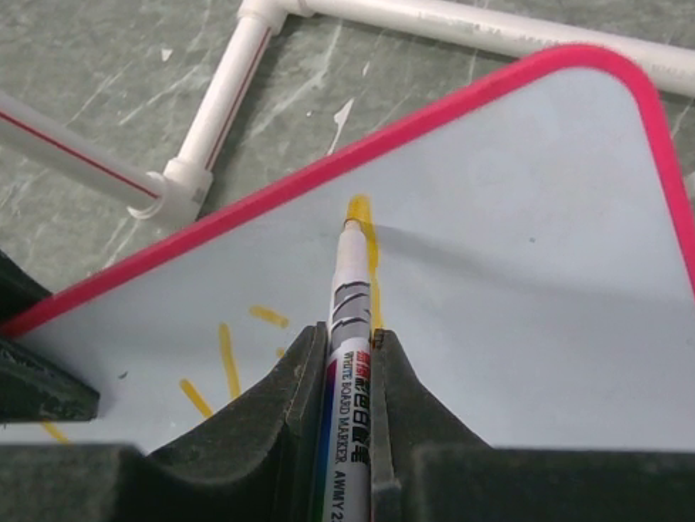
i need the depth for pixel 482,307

approximately 18.7 centimeters

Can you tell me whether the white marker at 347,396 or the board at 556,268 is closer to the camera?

the white marker

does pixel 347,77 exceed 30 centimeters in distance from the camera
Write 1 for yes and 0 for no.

1

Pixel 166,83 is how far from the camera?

approximately 50.7 centimeters

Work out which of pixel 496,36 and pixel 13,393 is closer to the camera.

pixel 13,393

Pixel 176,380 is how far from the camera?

approximately 21.1 centimeters

